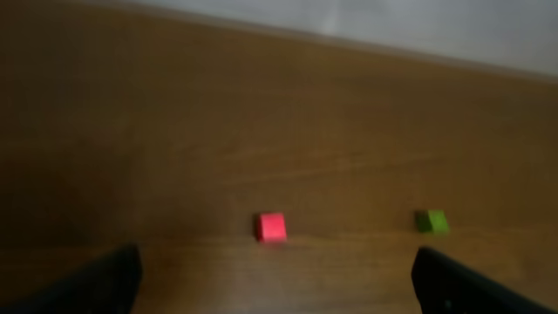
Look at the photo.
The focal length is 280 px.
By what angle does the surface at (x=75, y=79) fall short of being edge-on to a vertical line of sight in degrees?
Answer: 90
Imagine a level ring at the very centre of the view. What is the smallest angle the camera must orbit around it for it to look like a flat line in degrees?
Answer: 57
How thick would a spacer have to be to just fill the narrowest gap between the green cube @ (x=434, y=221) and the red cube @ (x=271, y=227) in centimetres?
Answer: 19.9
